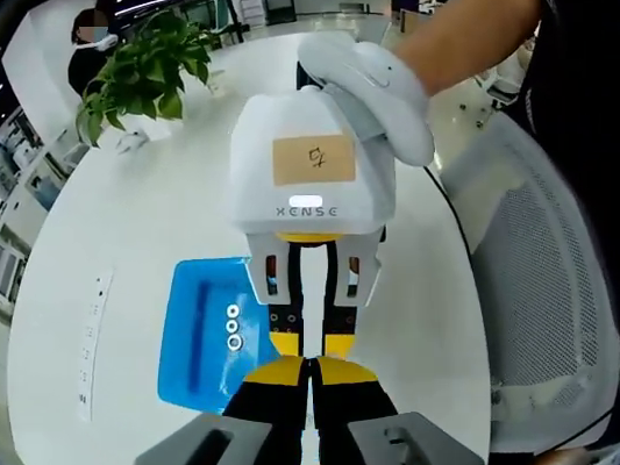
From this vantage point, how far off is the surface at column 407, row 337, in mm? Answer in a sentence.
Relative to the camera, the surface at column 407, row 337 sits at a depth of 244 mm.
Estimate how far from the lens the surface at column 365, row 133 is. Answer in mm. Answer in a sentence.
The surface at column 365, row 133 is at a depth of 79 mm.
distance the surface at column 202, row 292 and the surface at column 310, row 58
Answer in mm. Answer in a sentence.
A string stretched from the surface at column 202, row 292 to the surface at column 310, row 58 would measure 299 mm.
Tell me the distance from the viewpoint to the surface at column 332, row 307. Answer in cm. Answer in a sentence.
The surface at column 332, row 307 lies at roughly 16 cm from the camera.
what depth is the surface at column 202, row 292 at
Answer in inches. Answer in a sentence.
In camera coordinates, the surface at column 202, row 292 has a depth of 12 in.
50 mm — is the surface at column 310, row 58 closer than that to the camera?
no
